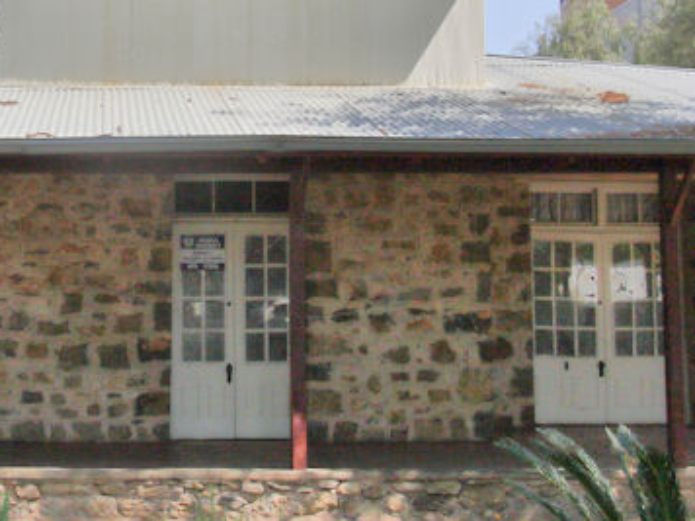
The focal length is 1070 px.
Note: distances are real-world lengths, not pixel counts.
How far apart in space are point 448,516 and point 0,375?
3.94m

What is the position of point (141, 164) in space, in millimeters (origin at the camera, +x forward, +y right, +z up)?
(8223, -1607, 743)

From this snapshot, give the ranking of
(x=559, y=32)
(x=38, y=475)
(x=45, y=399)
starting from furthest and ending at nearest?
(x=559, y=32)
(x=45, y=399)
(x=38, y=475)

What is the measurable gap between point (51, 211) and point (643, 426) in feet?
19.3

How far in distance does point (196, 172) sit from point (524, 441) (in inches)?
142

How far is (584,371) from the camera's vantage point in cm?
1066

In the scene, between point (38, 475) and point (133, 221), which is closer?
point (38, 475)

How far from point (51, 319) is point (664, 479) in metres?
5.73

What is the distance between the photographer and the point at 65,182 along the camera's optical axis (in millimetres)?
9215

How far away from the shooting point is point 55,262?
9.18m

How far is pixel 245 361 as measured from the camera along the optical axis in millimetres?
9663

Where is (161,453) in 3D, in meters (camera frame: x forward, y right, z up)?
(8.79, -1.53, -1.58)

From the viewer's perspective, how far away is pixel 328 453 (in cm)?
905

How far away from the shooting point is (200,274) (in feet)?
31.5

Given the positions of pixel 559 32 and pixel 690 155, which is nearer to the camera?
pixel 690 155

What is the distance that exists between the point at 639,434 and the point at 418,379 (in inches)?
84.6

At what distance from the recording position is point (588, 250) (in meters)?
10.7

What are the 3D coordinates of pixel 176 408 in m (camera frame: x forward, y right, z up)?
(9.53, -1.52, -1.32)

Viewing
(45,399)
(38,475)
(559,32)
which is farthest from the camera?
(559,32)

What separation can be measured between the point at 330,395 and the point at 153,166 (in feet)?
8.95

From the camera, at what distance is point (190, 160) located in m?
8.00

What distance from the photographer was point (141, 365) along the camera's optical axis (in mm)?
9294
